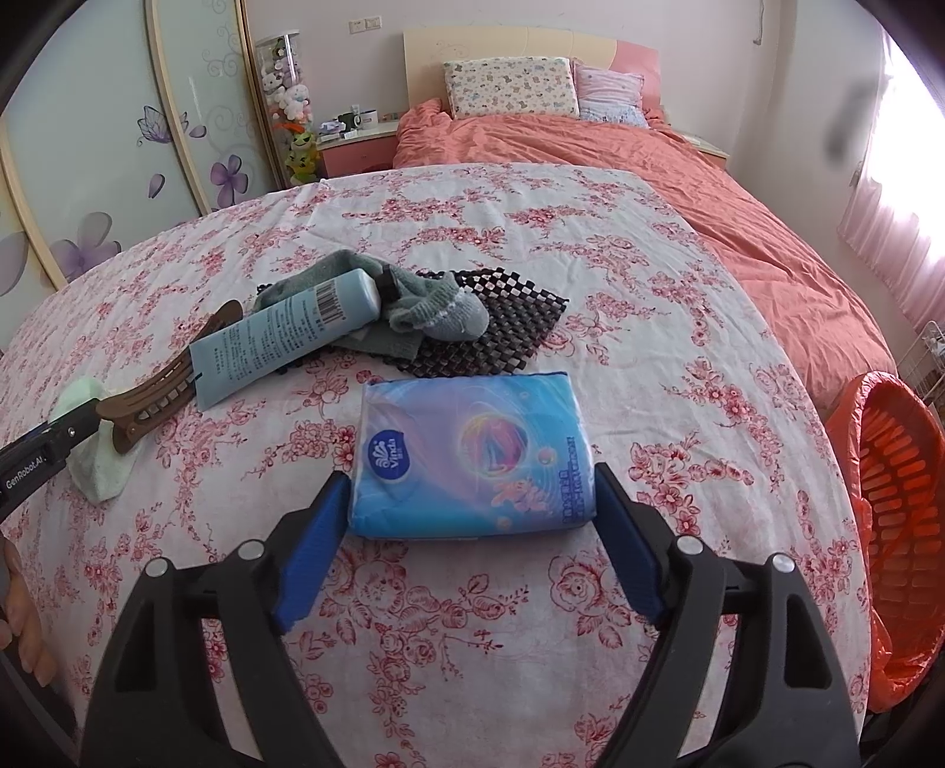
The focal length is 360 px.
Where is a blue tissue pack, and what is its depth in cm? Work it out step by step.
Location: (472, 455)
Opposite edges: (354, 463), (590, 451)
Apparent size = √((590 - 354)² + (463 - 451)²) = 236 px
Real size ≈ 7.1 cm
Depth = focal length · real size / apparent size = 360 · 7.1 / 236 = 10.8 cm
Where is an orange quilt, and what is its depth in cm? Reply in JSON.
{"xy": [740, 220], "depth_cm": 83.1}
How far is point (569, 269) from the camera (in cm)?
19.4
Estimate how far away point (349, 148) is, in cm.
145.9
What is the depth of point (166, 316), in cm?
19.2
